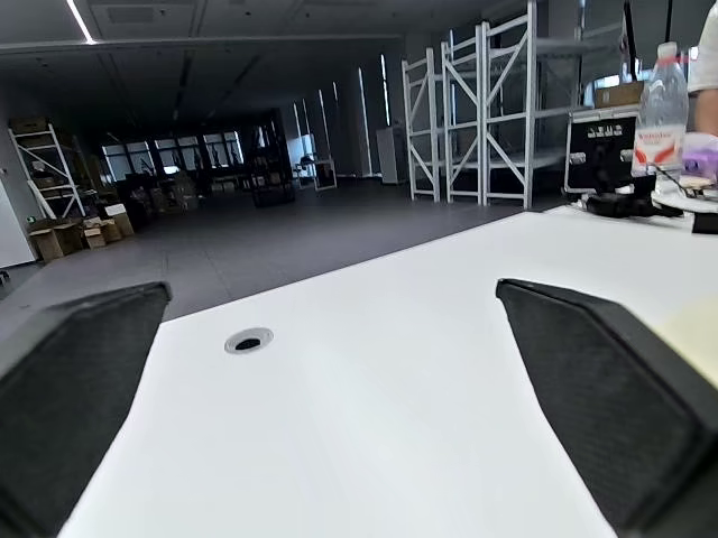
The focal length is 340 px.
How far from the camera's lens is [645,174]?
0.73 metres

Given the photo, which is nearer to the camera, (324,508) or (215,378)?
(324,508)

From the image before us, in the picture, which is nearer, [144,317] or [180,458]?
[144,317]

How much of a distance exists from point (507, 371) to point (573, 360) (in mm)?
292

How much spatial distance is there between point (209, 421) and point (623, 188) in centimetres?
90.6

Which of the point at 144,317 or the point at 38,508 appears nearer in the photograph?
the point at 38,508

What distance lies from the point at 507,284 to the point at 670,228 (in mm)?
842

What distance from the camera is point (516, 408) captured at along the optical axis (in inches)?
11.07

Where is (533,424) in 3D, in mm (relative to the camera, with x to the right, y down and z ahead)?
(136, 109, 263)

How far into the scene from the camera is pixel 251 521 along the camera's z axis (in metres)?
0.21

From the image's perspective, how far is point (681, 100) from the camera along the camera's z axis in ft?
2.19

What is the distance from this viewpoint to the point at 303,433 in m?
0.28

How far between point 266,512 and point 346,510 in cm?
5.2

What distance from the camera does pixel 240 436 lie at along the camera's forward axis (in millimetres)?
288

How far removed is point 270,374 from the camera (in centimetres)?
37.4

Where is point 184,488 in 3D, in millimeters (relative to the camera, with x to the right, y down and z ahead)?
(-124, 147, 243)

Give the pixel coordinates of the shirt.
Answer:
(698,336)

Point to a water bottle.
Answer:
(662, 91)

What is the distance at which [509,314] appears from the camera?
0.09 m
